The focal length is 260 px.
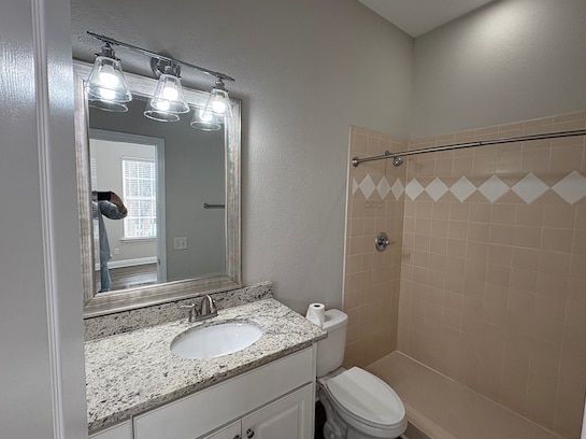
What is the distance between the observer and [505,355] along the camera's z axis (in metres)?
1.63

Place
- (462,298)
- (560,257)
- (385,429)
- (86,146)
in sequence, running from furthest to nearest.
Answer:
(462,298)
(560,257)
(385,429)
(86,146)

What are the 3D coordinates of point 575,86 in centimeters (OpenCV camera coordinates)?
(152, -71, 136)

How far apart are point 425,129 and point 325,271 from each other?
53.3 inches

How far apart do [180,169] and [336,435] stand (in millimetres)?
1656

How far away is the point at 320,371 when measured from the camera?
4.90 feet

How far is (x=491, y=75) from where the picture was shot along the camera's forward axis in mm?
1644

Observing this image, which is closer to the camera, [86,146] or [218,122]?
[86,146]

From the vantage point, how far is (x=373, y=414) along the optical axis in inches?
49.1

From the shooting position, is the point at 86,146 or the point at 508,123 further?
the point at 508,123

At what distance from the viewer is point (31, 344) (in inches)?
14.6

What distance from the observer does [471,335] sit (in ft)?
5.82

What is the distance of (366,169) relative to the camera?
5.94ft

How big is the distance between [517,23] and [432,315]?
198 centimetres

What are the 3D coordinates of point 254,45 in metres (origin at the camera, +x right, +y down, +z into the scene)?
(-0.18, -0.85, 1.31)

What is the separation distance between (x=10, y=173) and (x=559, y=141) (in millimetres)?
2159

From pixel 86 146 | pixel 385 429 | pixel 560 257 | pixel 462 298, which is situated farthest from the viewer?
pixel 462 298

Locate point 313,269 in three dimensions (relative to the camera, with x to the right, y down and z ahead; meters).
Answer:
(0.13, 0.31, 1.62)

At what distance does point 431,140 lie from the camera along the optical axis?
1969 mm

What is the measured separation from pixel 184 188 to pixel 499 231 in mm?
1879

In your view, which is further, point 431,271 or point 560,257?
point 431,271

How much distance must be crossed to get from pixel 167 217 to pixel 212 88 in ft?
2.00

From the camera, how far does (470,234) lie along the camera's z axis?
1.77m
